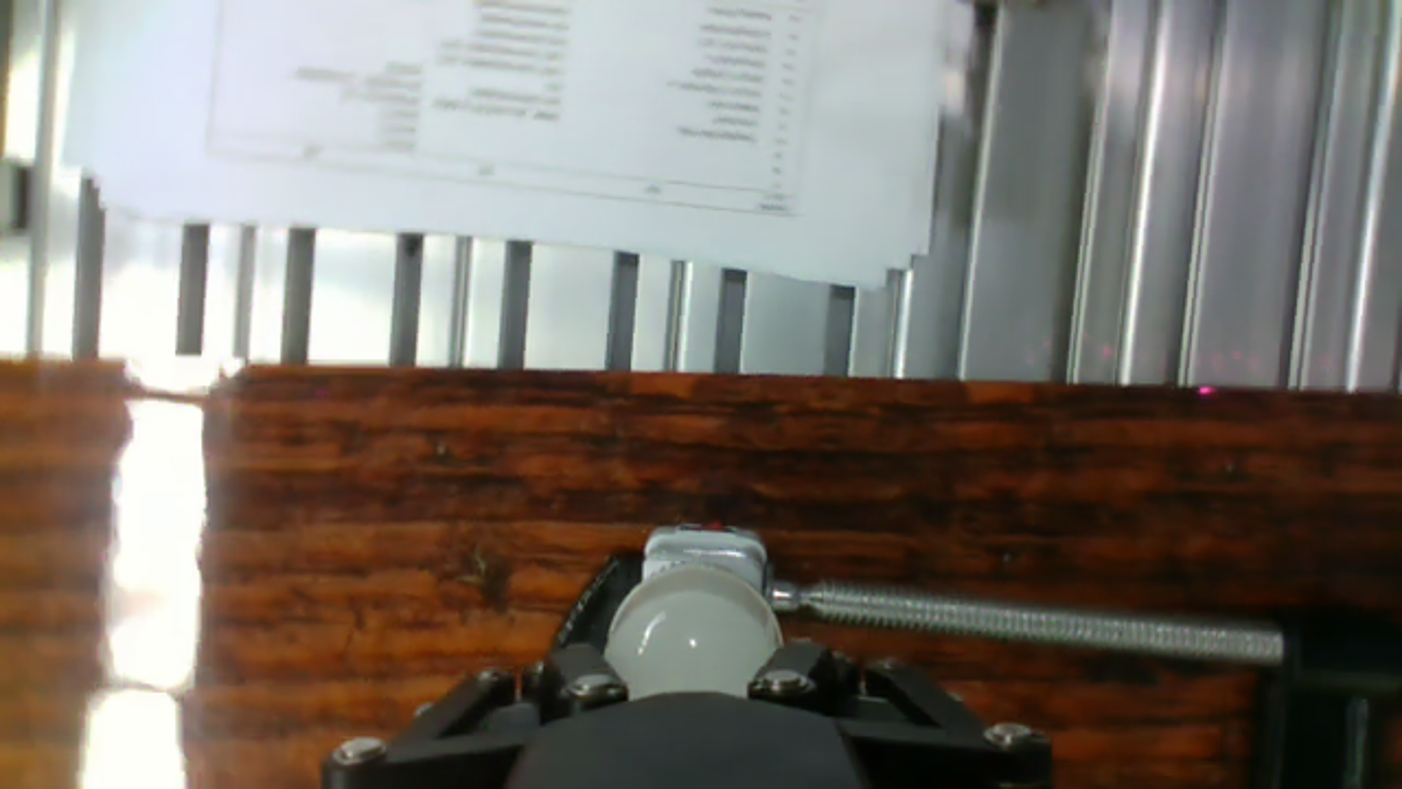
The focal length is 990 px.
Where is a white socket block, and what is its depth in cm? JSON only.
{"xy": [706, 544], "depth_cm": 33.6}
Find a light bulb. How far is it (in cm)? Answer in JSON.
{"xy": [691, 621], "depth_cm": 24.5}
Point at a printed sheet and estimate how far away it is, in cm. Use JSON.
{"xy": [526, 110], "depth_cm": 35.5}
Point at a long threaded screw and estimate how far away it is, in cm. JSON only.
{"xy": [1030, 625], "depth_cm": 33.9}
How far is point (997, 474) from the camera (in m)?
0.356
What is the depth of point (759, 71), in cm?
35.2
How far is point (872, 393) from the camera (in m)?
0.356
